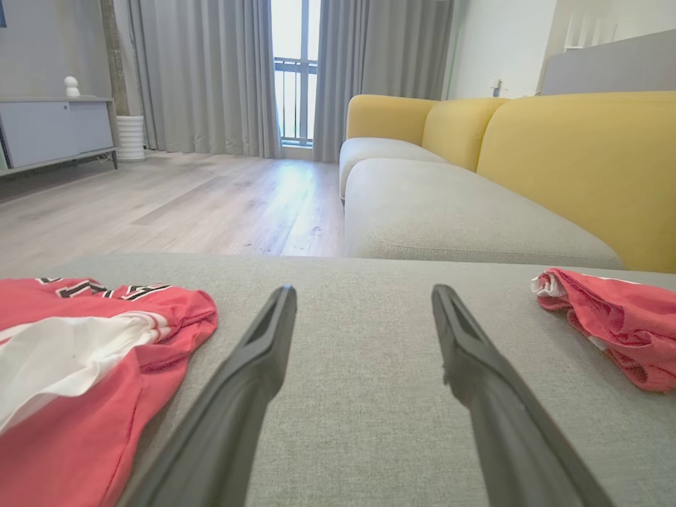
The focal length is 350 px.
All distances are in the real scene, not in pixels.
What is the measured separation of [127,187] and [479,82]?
250.9cm

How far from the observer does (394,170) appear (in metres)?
1.242

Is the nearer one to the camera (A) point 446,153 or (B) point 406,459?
(B) point 406,459

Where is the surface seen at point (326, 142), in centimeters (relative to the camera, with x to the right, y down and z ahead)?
(-11.7, -116.8, 369.5)

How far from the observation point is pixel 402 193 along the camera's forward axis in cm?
91.9

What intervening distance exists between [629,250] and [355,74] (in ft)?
10.869

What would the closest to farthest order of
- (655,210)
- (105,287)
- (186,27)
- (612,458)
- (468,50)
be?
(612,458), (105,287), (655,210), (468,50), (186,27)

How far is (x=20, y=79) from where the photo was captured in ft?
7.320

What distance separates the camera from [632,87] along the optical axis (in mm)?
1099

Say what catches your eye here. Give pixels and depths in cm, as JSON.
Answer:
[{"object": "garment", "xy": [665, 337], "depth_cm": 22.6}]

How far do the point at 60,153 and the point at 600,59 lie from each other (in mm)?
2834

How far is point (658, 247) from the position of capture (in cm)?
64.3

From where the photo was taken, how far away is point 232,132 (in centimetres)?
369.1

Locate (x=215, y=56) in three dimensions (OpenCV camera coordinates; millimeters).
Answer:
(-1176, -1903, 3445)

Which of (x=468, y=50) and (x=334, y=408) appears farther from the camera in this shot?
(x=468, y=50)

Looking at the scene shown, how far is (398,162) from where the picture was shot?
4.631 feet

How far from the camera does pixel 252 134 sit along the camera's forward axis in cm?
368.5

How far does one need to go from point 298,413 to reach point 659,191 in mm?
838
